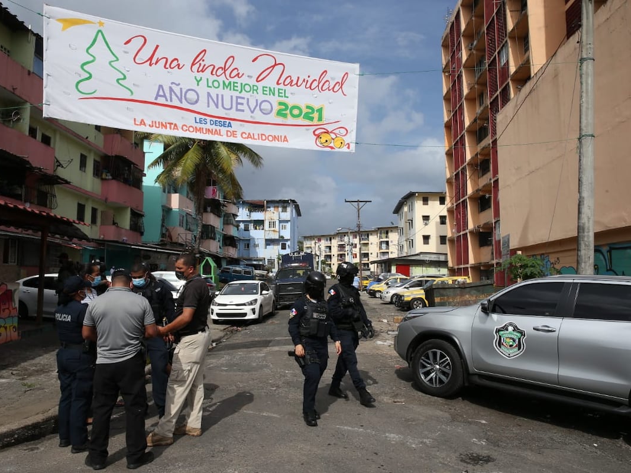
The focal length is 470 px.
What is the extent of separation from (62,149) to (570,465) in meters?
25.1

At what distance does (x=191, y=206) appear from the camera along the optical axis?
137 ft

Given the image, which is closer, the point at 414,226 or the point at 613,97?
the point at 613,97

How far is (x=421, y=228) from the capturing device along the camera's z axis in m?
62.2

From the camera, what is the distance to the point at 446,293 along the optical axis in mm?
14609

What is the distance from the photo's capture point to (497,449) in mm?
4709

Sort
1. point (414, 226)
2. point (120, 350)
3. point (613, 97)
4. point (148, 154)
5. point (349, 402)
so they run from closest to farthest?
point (120, 350) < point (349, 402) < point (613, 97) < point (148, 154) < point (414, 226)

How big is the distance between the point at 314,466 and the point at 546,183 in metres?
15.8

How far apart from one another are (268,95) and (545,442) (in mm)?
5824

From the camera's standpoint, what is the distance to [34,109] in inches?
797

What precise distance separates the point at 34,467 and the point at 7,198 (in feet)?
56.8

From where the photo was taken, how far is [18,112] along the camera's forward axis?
62.5ft

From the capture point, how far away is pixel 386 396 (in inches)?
261

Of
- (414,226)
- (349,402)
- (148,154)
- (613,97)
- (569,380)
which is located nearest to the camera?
(569,380)

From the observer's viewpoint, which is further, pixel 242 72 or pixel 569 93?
pixel 569 93

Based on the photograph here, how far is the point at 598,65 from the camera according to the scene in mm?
13232

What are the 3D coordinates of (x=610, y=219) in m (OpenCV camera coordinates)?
(7.96, -0.45, 12.76)

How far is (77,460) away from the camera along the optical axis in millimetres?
4234

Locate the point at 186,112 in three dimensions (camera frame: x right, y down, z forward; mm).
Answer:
(-1922, -1845, 6886)

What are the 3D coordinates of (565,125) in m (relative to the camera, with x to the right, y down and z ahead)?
(8.26, -3.69, 15.62)

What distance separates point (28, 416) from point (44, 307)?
30.0 ft

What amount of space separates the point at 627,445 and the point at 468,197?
31600mm

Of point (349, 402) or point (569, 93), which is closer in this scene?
point (349, 402)
